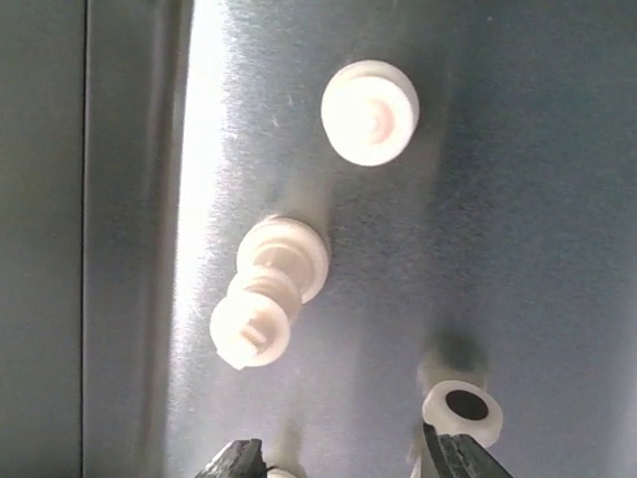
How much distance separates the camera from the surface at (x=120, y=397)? 141 millimeters.
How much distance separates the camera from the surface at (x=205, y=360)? 136 millimeters.
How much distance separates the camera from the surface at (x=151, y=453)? 144 millimeters.
